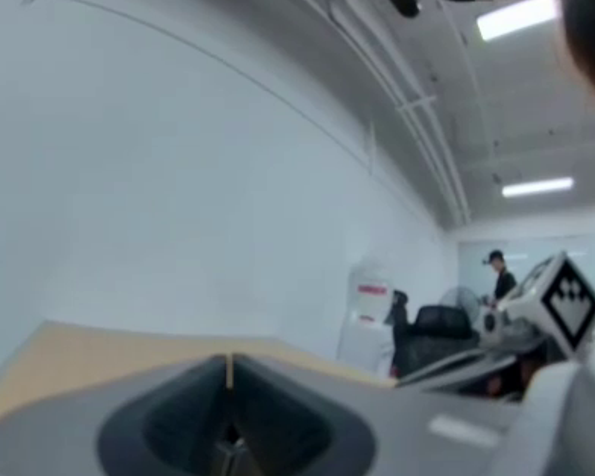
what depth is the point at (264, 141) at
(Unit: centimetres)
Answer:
114.4 cm.
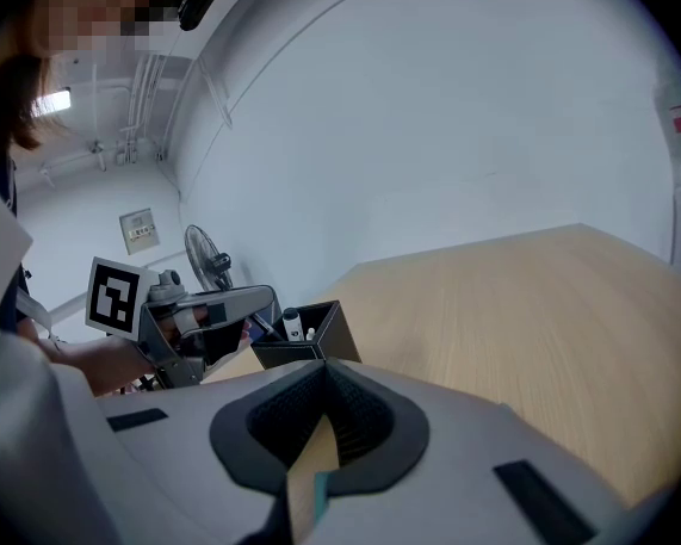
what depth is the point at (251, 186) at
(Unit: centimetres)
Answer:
107.5 cm.
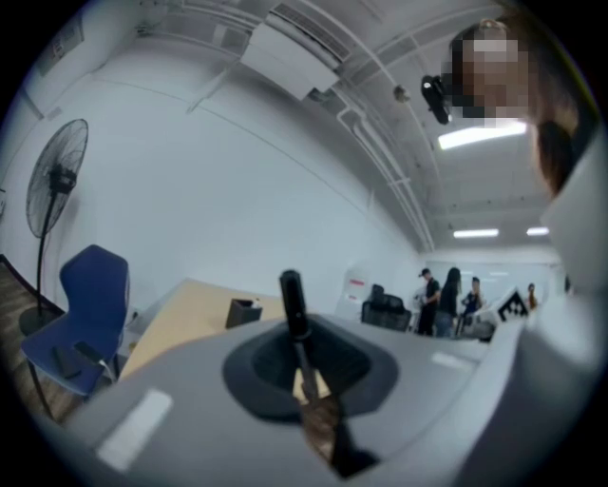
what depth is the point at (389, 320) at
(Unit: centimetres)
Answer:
115.0 cm.
